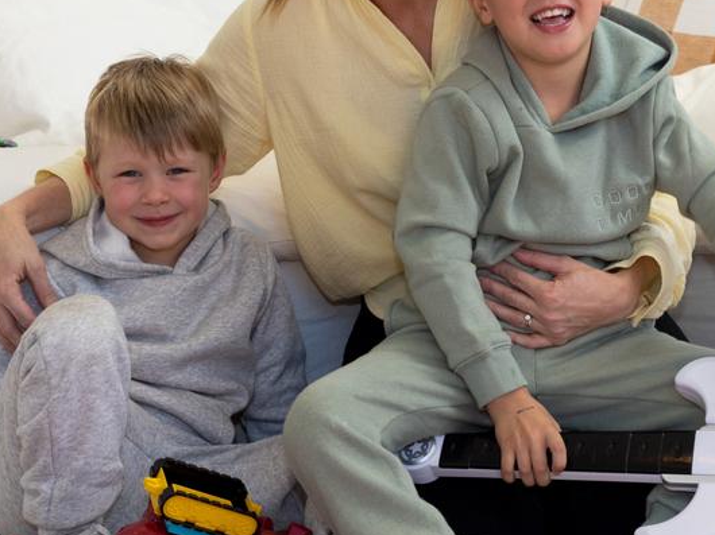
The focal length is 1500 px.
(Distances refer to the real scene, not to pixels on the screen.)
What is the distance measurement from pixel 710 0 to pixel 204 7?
2.47 feet

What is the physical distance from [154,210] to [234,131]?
144 mm

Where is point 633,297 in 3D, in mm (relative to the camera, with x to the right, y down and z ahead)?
(258, 28, 1401)

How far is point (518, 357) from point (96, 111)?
50 cm

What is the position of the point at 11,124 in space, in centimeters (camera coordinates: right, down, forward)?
(-45, -19, 196)

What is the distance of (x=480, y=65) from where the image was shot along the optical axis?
1.42m

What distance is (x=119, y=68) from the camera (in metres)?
1.55

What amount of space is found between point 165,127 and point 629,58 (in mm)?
462

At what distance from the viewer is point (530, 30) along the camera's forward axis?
4.48 ft

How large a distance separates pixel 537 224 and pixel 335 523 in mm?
338

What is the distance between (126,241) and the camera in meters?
1.54

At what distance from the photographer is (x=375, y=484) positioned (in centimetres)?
127

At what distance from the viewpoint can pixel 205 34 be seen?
7.06 ft

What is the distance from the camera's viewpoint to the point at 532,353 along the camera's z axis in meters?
1.38

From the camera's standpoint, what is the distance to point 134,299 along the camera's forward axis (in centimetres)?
151

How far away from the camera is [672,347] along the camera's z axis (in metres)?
1.38

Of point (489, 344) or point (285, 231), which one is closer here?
point (489, 344)

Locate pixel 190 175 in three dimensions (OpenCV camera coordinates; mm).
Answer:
(-169, -93, 1519)

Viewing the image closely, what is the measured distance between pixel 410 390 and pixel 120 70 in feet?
1.53

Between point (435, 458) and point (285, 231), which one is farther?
point (285, 231)
